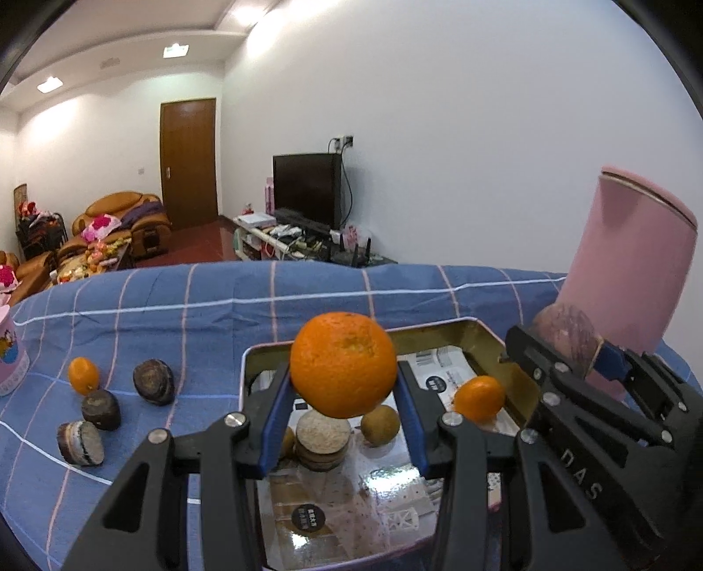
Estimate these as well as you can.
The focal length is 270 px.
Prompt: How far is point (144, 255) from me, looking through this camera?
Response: 96.3in

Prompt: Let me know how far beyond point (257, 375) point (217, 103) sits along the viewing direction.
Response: 110.1in

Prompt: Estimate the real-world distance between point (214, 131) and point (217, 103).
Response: 19.7in

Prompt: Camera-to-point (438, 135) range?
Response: 37.5in

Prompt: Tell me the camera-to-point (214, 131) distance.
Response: 126.1in

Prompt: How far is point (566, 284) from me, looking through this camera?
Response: 7.8in

